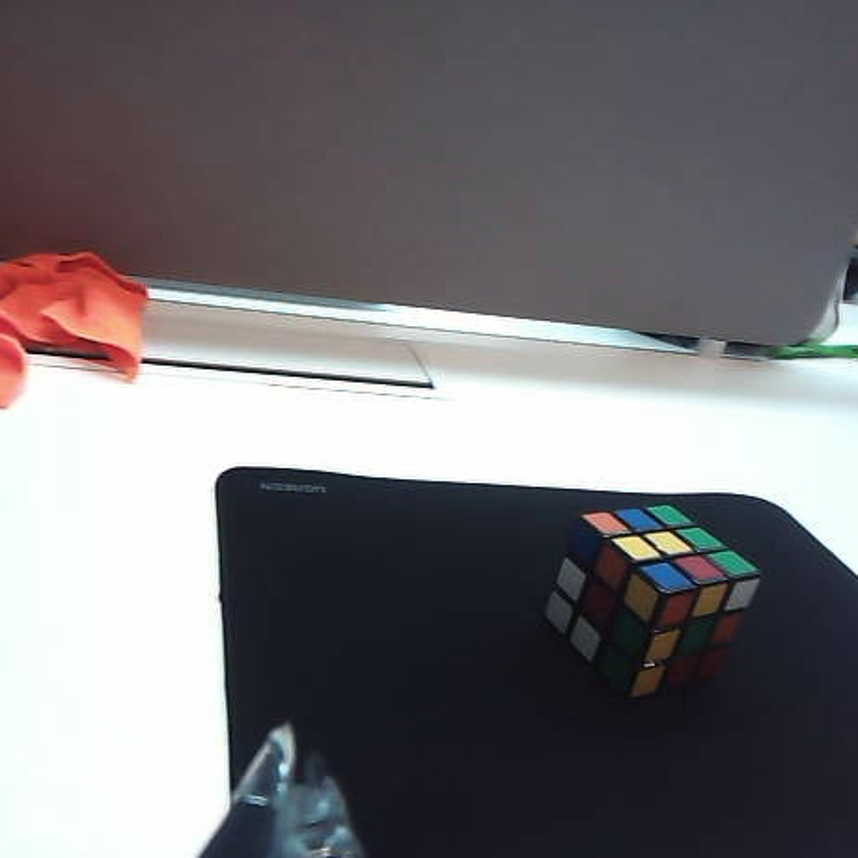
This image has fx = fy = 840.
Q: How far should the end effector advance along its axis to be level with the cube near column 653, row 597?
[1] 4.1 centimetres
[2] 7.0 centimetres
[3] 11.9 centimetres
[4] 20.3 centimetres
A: 4
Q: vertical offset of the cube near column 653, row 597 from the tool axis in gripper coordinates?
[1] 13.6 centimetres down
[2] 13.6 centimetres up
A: 1
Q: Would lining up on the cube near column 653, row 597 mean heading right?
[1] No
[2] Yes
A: 2
